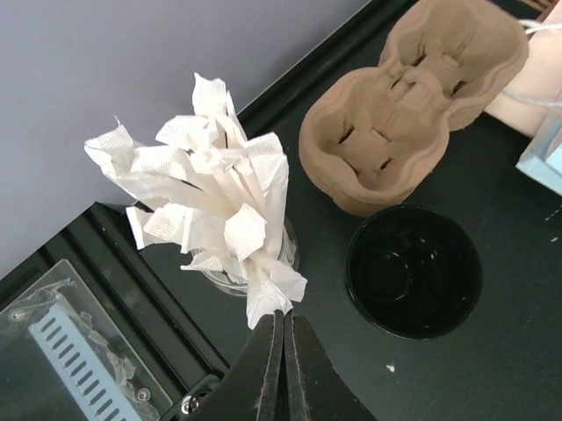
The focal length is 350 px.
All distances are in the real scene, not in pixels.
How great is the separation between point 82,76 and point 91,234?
0.175 m

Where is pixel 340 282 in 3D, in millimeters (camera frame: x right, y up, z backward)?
(56, -68, -332)

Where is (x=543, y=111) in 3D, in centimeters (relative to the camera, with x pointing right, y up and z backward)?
(25.6, 9.9, -33.2)

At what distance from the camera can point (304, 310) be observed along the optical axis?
329mm

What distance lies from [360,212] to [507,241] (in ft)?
0.523

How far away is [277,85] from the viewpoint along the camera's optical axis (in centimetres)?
42.7

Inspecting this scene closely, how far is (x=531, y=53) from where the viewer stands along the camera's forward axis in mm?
343

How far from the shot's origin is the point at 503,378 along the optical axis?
0.989ft

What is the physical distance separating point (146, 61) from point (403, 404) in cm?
36.7

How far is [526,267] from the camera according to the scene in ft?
1.057

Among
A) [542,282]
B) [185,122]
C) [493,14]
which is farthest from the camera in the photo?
[542,282]

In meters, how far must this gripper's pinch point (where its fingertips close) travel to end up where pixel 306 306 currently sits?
0.242

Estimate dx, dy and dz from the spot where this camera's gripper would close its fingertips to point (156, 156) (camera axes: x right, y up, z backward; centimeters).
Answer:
(-4.9, 5.5, -3.7)

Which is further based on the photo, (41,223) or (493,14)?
(41,223)

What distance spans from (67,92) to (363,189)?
230 mm

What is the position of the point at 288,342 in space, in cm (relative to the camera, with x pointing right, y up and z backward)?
(0.1, -2.8, -7.3)

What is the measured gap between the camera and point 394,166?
0.284 metres

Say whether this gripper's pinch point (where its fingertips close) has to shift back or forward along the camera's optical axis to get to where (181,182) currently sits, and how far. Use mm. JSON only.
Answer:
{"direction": "forward", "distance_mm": 37}

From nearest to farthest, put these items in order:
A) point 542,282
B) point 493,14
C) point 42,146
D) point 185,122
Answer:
point 185,122 < point 42,146 < point 493,14 < point 542,282

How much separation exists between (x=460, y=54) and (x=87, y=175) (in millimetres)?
373

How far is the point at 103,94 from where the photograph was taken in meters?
0.272

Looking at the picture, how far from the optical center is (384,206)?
26.9 centimetres

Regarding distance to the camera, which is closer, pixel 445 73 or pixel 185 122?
pixel 185 122

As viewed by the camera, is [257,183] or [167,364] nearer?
[257,183]

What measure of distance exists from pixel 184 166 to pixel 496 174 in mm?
333

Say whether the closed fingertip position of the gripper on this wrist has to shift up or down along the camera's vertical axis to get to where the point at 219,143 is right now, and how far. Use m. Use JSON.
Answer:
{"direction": "up", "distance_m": 0.062}

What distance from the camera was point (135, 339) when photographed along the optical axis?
0.329m
